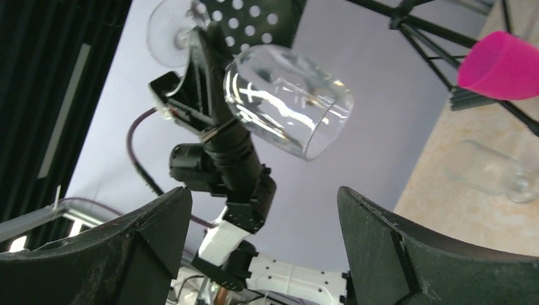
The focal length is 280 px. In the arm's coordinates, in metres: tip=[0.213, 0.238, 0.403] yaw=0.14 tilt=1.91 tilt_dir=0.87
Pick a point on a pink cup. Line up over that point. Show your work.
Pink cup: at (498, 70)
Going straight down, the gripper lands: right of the picture
Offset right in the picture ≈ 0.256 m, after correcting for the viewing angle (in raw pixels, the point is left of the landing spot)
Offset up in the picture ≈ 0.202 m
Picture right, in the arm's axes = (cos(yaw), sin(yaw)) = (cos(0.14), sin(0.14)) = (0.990, 0.140)
Picture up, in the arm's axes = (-sin(yaw), cos(yaw)) = (-0.140, 0.990)
Move = offset right × picture right + offset up × picture up = 0.256 × (0.990, 0.140) + 0.202 × (-0.140, 0.990) = (0.225, 0.236) m
Target = tip + move = (0.213, 0.238) + (0.225, 0.236) = (0.438, 0.474) m
Length of the move = √(0.225² + 0.236²) = 0.326 m
Lined up to begin with (within 0.02 m)? 0.326 ≥ 0.02, so no
